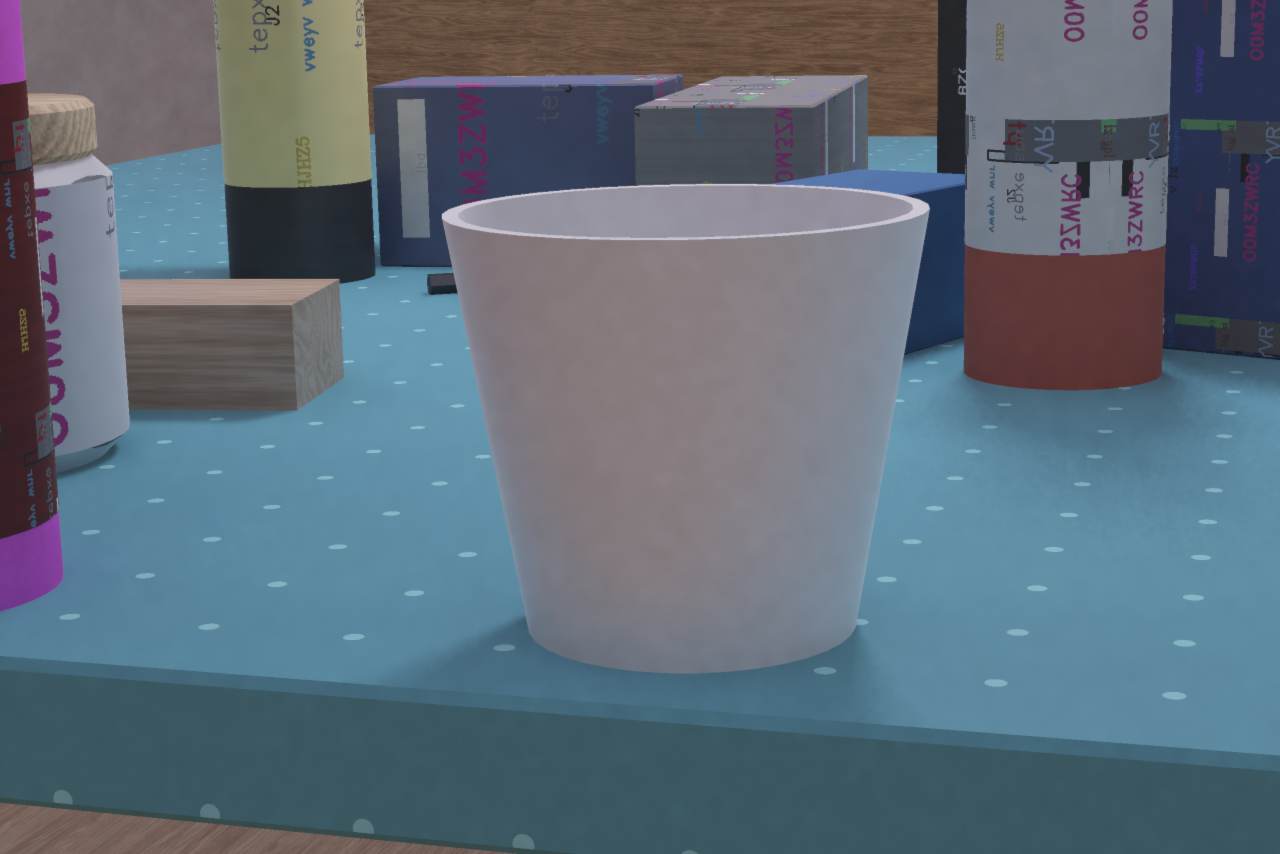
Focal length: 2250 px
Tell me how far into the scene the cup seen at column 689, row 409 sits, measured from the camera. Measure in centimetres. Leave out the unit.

39.1

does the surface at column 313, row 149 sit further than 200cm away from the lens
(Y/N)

N

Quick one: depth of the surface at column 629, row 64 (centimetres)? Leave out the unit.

440.3

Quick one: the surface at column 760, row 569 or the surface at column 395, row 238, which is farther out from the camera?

surface at column 395, row 238

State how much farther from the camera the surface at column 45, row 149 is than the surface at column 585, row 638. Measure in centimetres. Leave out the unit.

15.0

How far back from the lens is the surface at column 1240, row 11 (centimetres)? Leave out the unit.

69.0

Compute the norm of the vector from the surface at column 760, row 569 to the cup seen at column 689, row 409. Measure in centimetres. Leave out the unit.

3.4

